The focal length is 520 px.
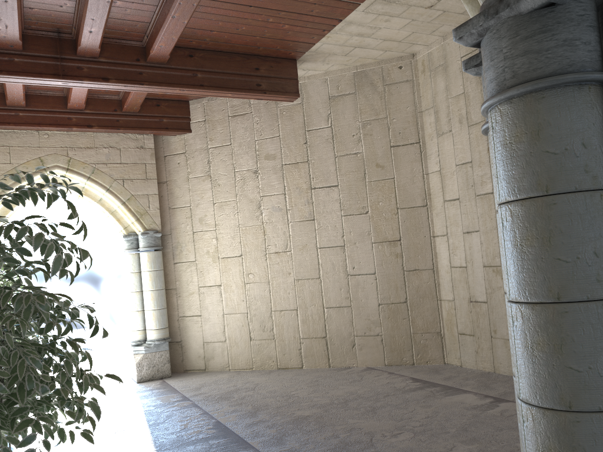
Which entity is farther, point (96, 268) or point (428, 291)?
point (96, 268)

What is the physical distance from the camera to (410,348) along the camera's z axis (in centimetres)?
563

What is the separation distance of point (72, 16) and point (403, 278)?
394 cm

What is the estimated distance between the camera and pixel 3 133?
5616 millimetres

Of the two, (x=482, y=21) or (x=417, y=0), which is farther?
(x=417, y=0)

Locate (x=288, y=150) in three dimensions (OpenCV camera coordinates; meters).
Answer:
(-0.15, -1.15, 6.04)

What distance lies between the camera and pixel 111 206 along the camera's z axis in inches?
244

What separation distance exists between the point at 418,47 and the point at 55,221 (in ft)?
17.9

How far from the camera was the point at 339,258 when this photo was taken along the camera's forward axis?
19.2 feet

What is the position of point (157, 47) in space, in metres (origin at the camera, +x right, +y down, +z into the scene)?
(-1.23, -1.73, 4.45)

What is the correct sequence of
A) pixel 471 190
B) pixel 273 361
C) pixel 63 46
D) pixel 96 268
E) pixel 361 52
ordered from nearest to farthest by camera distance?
pixel 63 46 < pixel 471 190 < pixel 361 52 < pixel 273 361 < pixel 96 268

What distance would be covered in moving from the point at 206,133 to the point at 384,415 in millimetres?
4025

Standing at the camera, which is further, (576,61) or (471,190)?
(471,190)

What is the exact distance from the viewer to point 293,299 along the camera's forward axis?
237 inches

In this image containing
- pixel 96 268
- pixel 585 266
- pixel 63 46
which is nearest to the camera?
pixel 585 266

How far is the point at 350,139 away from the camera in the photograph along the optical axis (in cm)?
582

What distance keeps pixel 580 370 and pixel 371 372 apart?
14.8 feet

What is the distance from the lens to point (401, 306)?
5.65m

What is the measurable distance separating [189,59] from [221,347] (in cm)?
328

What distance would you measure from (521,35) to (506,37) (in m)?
0.04

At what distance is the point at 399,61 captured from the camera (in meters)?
5.66

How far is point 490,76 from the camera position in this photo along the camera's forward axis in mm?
1224

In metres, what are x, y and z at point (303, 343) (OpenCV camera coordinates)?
(0.02, 1.07, 5.99)
